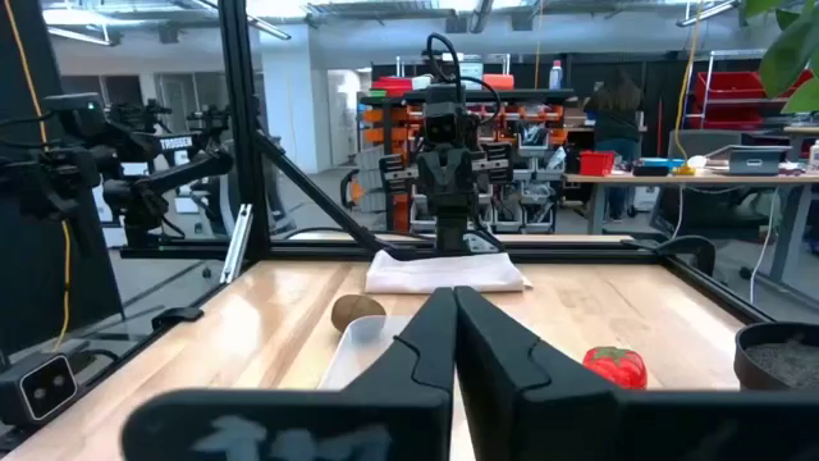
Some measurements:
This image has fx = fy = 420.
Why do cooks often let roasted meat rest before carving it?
Resting helps the meat hold on to its juices when it is cut.
Move the jaws to point at the brown kiwi located at 357,311: how far each way? Roughly is fine.
7 cm to the left and 20 cm down.
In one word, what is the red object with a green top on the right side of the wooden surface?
Tomato
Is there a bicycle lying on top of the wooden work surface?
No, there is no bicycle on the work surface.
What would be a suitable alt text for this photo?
A robot gripper reaches over a wooden workbench in a busy robotics lab.
